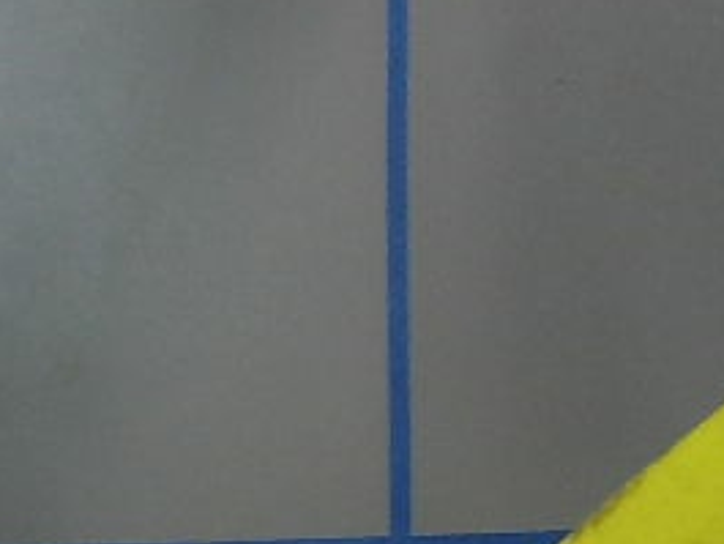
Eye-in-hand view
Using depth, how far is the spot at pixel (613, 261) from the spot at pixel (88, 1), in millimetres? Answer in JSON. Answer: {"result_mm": 329}
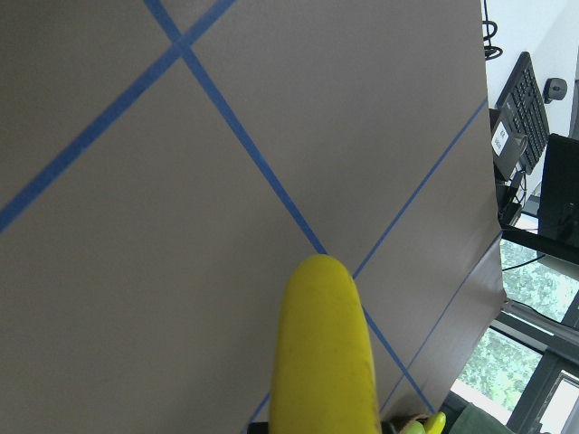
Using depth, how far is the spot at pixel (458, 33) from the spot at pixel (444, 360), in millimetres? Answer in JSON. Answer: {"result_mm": 786}
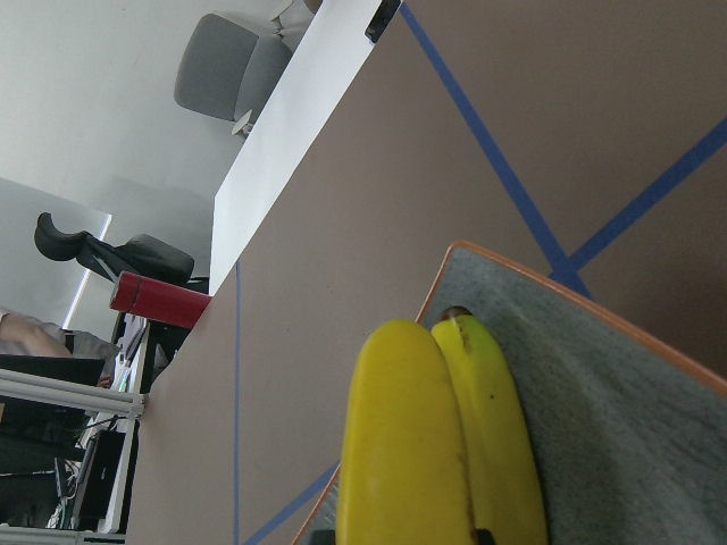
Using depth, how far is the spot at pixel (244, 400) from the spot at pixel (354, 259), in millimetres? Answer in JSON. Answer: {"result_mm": 229}
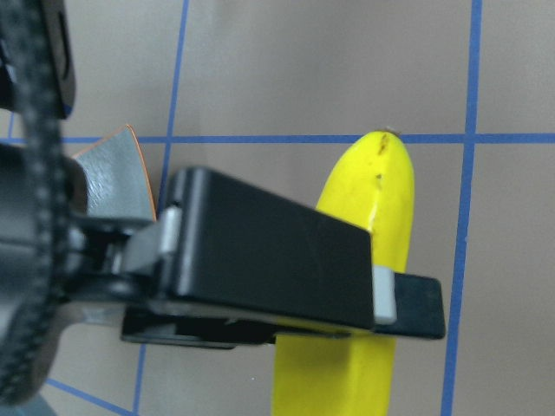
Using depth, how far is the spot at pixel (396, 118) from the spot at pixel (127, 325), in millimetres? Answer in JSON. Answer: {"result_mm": 397}
